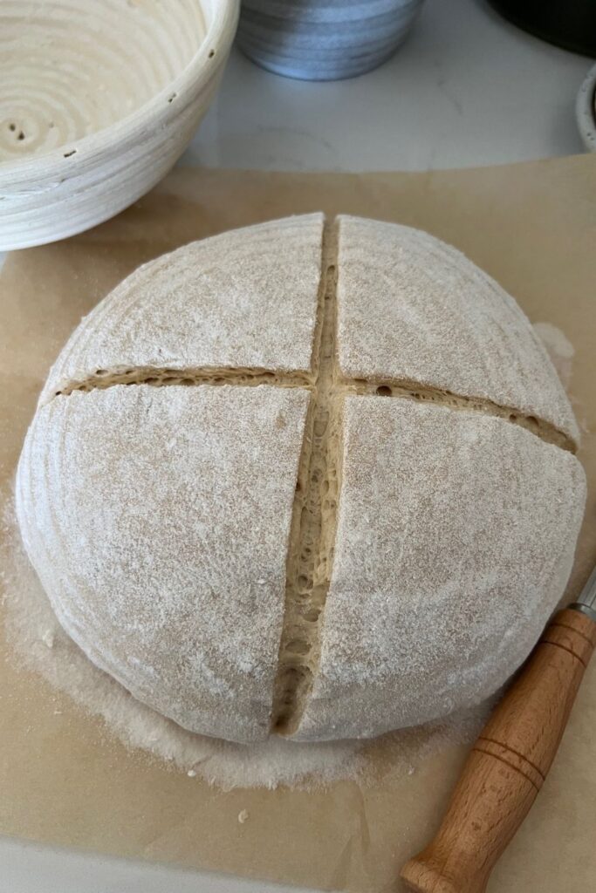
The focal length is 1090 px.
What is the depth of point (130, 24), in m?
0.549
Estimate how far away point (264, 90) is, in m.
0.641
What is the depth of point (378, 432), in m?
0.435
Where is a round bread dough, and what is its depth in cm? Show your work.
Pixel: (302, 482)
Edge pixels: (16, 500), (579, 464)
Size in pixels = sqrt((579 - 16)^2 + (500 - 464)^2) = 564 px
True size ≈ 22.5 cm
Distance = focal length * true size / size in pixels = 1090 * 22.5 / 564 = 43.5 cm
